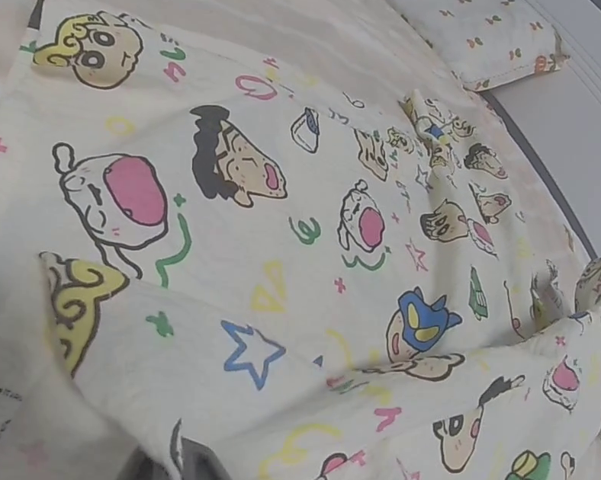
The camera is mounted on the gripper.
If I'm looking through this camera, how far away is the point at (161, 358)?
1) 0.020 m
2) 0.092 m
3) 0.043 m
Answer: 2) 0.092 m
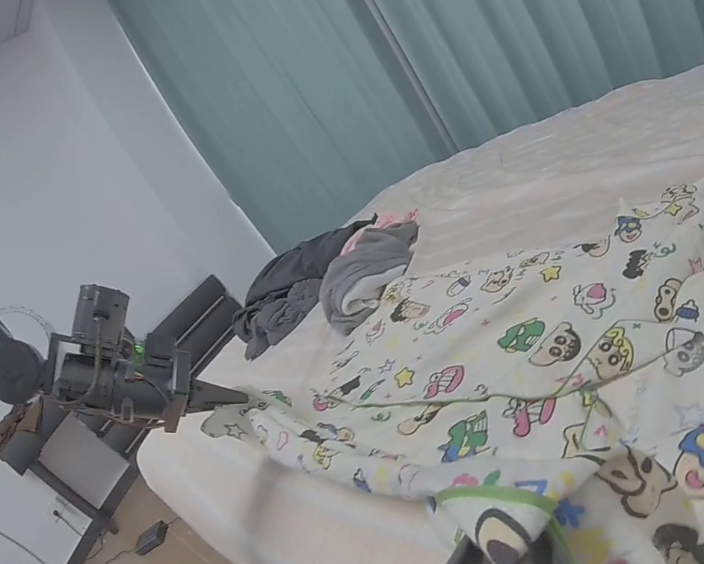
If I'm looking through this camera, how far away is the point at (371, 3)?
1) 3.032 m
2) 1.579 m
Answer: 2) 1.579 m
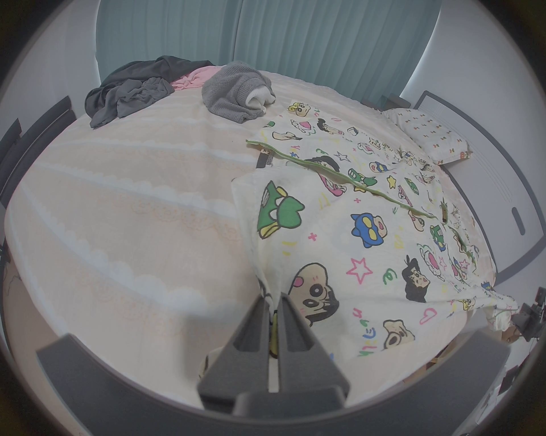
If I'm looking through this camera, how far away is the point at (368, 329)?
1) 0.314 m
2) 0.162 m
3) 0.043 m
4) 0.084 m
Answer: 4) 0.084 m
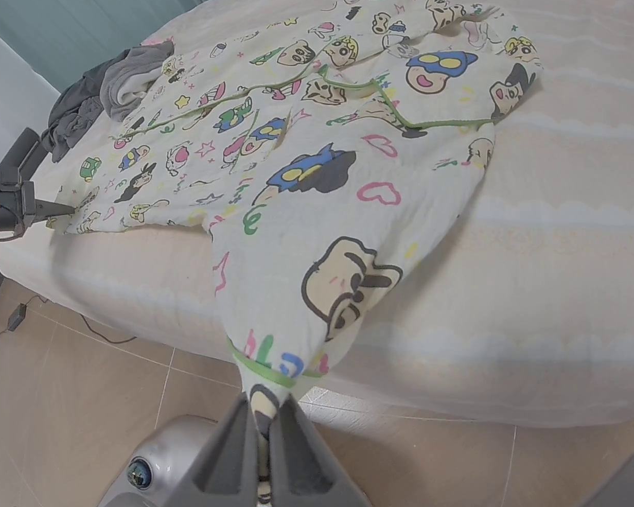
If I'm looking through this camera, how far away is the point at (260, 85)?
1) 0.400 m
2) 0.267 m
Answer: 2) 0.267 m
